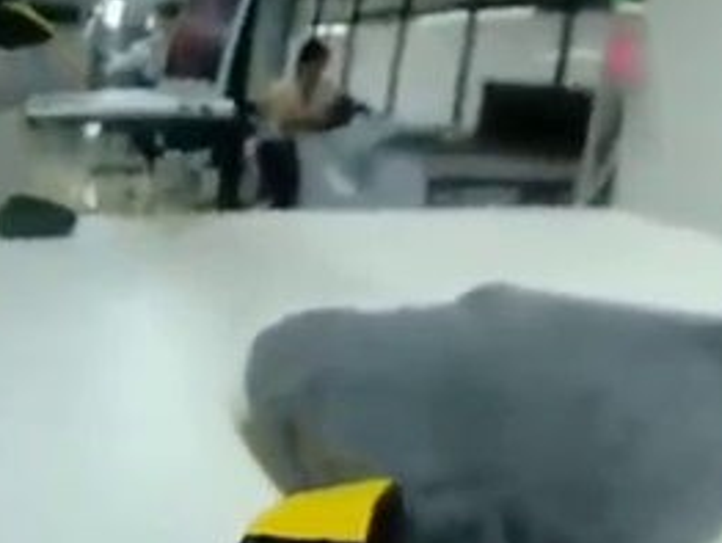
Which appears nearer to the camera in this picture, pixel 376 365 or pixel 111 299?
pixel 376 365

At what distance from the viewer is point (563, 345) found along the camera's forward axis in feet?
0.737

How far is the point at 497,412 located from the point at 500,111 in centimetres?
368.0

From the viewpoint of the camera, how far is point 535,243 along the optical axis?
73.0 cm

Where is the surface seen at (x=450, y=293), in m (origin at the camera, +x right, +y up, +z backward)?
(0.076, -0.019, -0.495)

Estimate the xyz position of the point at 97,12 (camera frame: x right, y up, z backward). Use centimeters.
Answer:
(-276.2, 228.8, -489.3)

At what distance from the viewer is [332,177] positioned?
8.678 feet

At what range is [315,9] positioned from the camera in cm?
619.1

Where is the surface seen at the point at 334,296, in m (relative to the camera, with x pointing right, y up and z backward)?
(-0.021, -0.020, -0.468)

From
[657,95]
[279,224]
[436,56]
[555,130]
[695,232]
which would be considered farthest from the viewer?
[436,56]

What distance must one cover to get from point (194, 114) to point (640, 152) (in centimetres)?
249.7

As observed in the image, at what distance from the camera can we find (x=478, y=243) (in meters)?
0.704

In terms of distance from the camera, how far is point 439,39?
484.6 cm

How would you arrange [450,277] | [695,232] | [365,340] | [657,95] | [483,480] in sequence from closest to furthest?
[483,480] → [365,340] → [450,277] → [695,232] → [657,95]

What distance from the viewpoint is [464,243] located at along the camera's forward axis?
0.697 m

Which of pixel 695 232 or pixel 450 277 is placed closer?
pixel 450 277

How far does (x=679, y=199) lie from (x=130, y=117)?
252.5 centimetres

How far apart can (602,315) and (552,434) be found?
9.3 centimetres

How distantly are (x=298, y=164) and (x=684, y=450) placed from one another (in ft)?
8.908

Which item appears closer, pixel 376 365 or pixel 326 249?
pixel 376 365

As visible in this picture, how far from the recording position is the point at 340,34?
5.900 meters

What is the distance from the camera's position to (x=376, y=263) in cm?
57.2

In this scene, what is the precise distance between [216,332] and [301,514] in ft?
0.937
